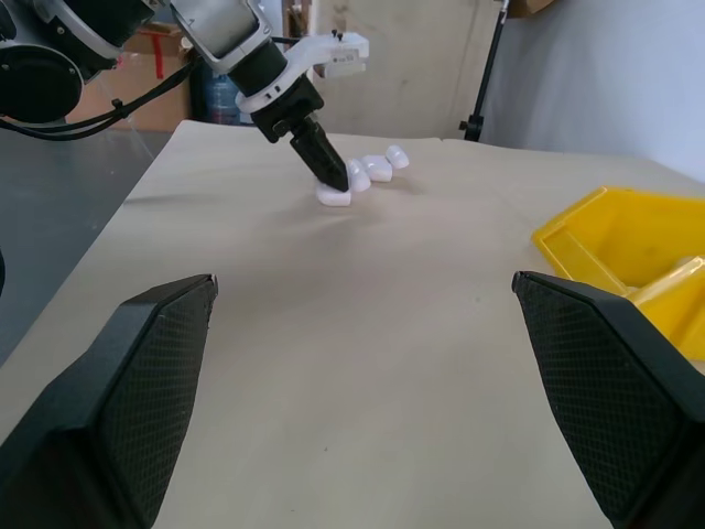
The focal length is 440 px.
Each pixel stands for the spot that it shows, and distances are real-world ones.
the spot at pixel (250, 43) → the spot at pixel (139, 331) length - 32 centimetres.
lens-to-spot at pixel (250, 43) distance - 33 centimetres.
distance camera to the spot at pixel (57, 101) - 31 centimetres.
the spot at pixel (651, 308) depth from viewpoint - 27 centimetres.
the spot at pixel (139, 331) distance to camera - 7 centimetres.
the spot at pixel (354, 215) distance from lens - 45 centimetres.
